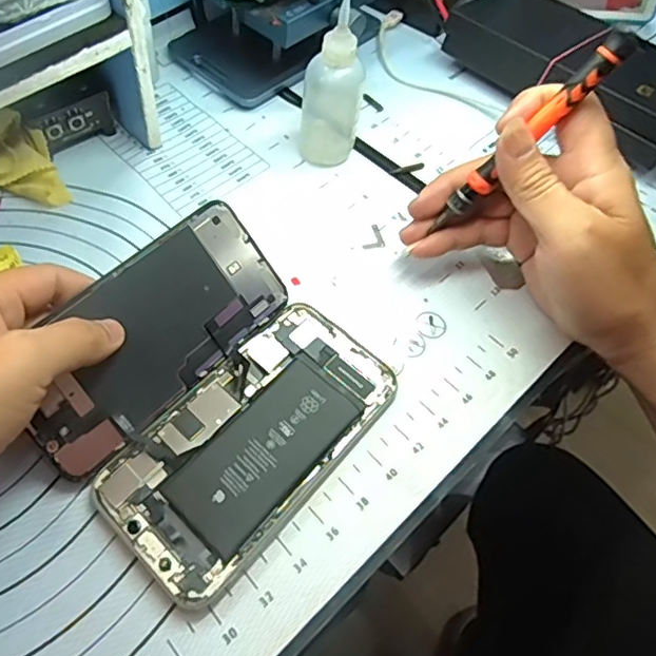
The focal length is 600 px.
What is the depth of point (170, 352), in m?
0.294
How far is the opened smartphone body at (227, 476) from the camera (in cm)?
29.0
